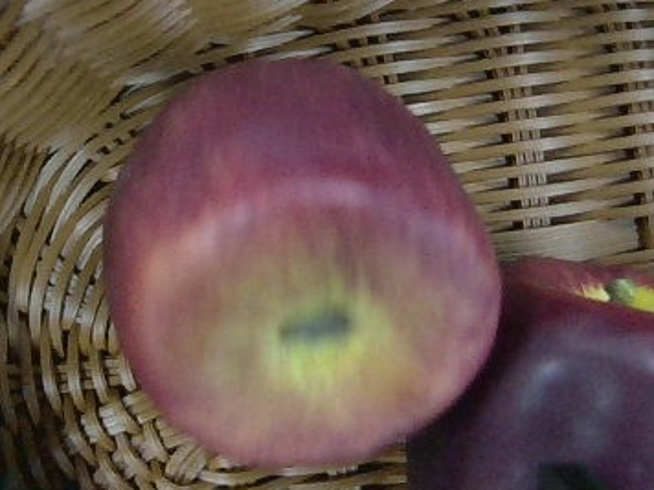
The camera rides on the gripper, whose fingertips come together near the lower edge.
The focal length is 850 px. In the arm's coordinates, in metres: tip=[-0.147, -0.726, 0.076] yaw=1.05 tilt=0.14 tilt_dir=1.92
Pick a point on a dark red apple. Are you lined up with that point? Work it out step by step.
Dark red apple: pixel (300, 263)
Going straight down, the gripper lands at: (263, 471)
Gap right in the picture ≈ 0.006 m
Gap up in the picture ≈ 0.042 m
Picture right, in the arm's axes = (cos(yaw), sin(yaw)) = (cos(1.05), sin(1.05)) = (0.498, 0.867)
Picture up, in the arm's axes = (-sin(yaw), cos(yaw)) = (-0.867, 0.498)
Move = gap right × picture right + gap up × picture up = 0.006 × (0.498, 0.867) + 0.042 × (-0.867, 0.498) = (-0.033, 0.026) m
New position = tip + move = (-0.147, -0.726) + (-0.033, 0.026) = (-0.180, -0.700) m
Distance to move = √((-0.033)² + 0.026²) = 0.042 m
Lined up (within 0.02 m)? 0.042 ≥ 0.02, so no
